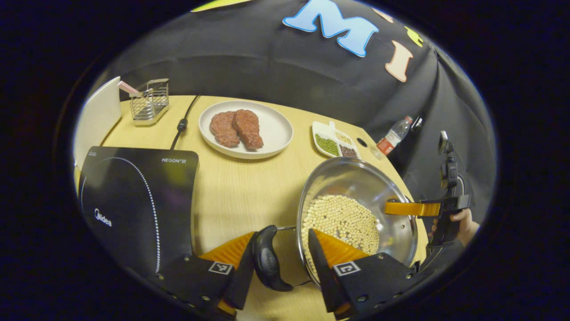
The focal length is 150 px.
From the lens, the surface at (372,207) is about 251 mm away.
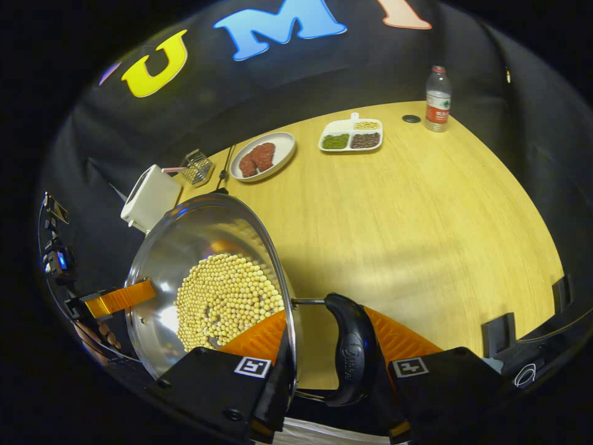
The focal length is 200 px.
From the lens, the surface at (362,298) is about 256 mm away.
